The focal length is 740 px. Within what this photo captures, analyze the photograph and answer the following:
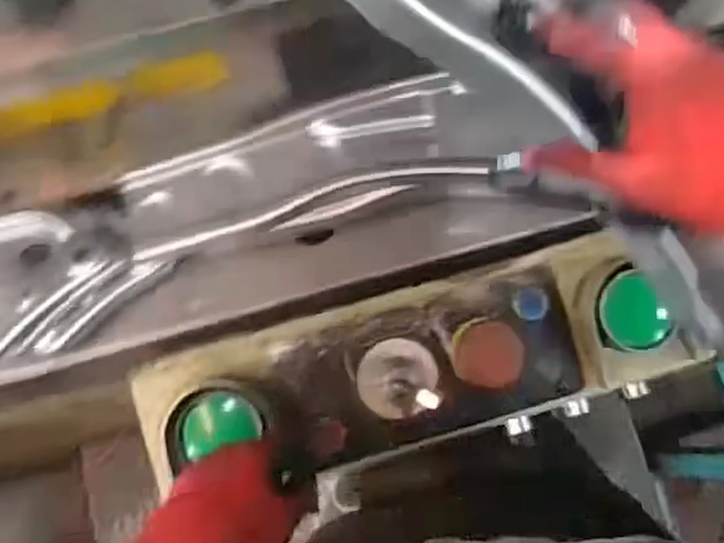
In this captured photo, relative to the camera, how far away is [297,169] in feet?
1.974

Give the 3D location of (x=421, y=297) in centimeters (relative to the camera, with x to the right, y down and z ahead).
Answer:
(5.4, 2.3, 66.2)

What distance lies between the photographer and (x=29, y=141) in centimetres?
63.3

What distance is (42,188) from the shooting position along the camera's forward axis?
2.141 ft

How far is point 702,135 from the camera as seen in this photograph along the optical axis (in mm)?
332

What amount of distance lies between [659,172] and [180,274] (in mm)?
430

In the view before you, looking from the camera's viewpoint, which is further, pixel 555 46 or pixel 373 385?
pixel 373 385

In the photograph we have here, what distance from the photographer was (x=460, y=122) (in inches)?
22.83

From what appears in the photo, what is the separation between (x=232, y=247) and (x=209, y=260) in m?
0.023

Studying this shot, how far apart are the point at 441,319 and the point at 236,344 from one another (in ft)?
0.595

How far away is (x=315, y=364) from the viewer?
0.654 meters

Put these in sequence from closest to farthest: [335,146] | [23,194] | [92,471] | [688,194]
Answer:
[688,194] < [335,146] < [23,194] < [92,471]

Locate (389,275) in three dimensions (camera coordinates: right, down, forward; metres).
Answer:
(0.024, 0.004, 0.660)

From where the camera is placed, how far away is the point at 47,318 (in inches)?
23.60

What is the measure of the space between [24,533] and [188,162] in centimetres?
172.8

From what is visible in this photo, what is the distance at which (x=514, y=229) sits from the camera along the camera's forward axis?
2.094 ft

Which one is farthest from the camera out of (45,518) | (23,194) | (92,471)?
(45,518)

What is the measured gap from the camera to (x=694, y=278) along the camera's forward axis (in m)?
0.377

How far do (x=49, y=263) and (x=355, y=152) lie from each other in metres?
0.261

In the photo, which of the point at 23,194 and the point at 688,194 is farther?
the point at 23,194

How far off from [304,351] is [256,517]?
0.653 ft

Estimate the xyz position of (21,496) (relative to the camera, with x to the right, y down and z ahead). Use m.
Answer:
(-0.882, 0.582, 1.963)
